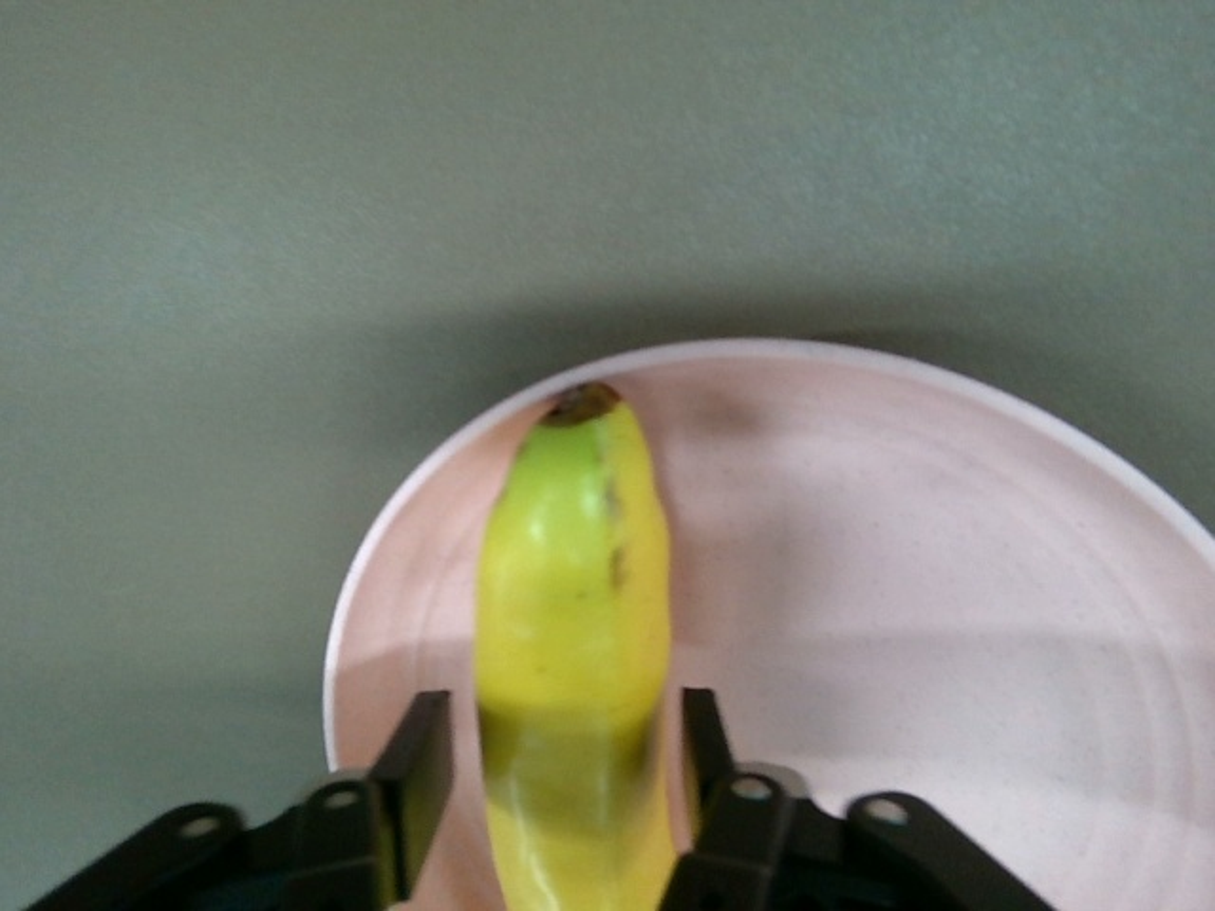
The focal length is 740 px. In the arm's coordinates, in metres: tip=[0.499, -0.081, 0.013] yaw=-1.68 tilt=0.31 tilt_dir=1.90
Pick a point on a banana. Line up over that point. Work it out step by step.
Banana: pixel (578, 629)
Where the gripper would land: (563, 725)
Error right in the picture ≈ 0.012 m
Error up in the picture ≈ 0.037 m
Picture right, in the arm's axes = (cos(yaw), sin(yaw)) = (cos(-1.68), sin(-1.68)) = (-0.109, -0.994)
Picture up, in the arm's axes = (-sin(yaw), cos(yaw)) = (0.994, -0.109)
Move = error right · picture right + error up · picture up = 0.012 · (-0.109, -0.994) + 0.037 · (0.994, -0.109) = (0.035, -0.016) m
Goal = tip + move = (0.499, -0.081) + (0.035, -0.016) = (0.534, -0.097) m
Distance to move = √(0.035² + (-0.016)²) = 0.038 m
Lined up to begin with (within 0.02 m)? 0.038 ≥ 0.02, so no
